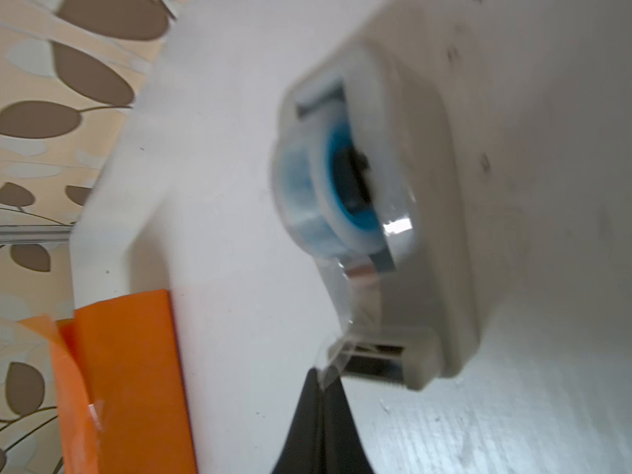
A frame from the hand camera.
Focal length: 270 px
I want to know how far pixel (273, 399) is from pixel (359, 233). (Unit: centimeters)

They're about 16.1 cm apart.

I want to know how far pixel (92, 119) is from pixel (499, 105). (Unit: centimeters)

They're about 53.5 cm apart.

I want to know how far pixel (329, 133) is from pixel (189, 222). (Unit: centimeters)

They're about 22.9 cm apart.

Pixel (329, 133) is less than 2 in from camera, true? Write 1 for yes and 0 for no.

0

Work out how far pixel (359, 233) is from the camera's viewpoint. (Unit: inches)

It's 3.2 in away.

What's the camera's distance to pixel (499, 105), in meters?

It's roughly 0.098 m from the lens.

